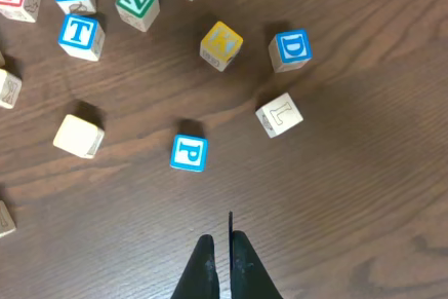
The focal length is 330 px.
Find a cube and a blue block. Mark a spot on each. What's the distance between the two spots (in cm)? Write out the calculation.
Cube: at (78, 139), depth ~ 29.6 cm
Blue block: at (292, 40), depth ~ 32.5 cm
Offset across the image ~ 22.0 cm
Depth offset = 32.5 - 29.6 = 2.9 cm
Straight-line distance = sqrt(offset across the image**2 + depth offset**2) = sqrt(22.0**2 + 2.9**2) = 22.2 cm
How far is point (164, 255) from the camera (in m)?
0.321
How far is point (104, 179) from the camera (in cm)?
32.4
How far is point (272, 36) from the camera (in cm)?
35.8
